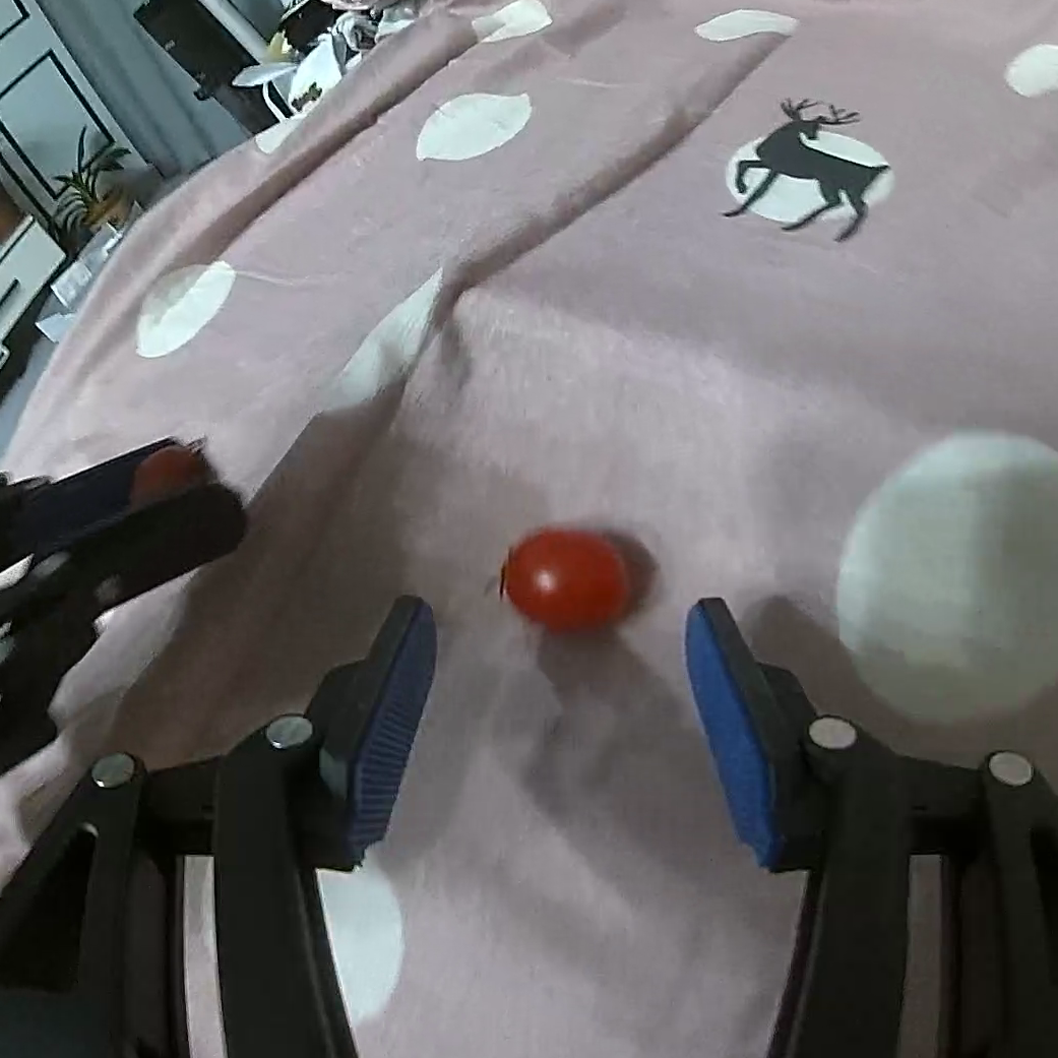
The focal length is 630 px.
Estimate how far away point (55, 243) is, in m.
1.390
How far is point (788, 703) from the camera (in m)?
0.085
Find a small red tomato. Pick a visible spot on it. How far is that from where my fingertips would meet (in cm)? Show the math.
Where the fingertips would meet: pixel (572, 628), depth ≈ 12.9 cm
Small red tomato: pixel (560, 578), depth ≈ 13.8 cm
Forward = object depth − fingertip depth = 13.8 − 12.9 = 0.9 cm
Right of the fingertips ≈ -0.3 cm
Down from the fingertips ≈ -0.9 cm
Total distance = √(forward² + right² + down²) = √(0.9² + (-0.3)² + (-0.9)²) = 1.3 cm
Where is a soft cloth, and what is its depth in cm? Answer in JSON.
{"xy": [1017, 463], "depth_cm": 11.2}
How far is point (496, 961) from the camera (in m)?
0.109
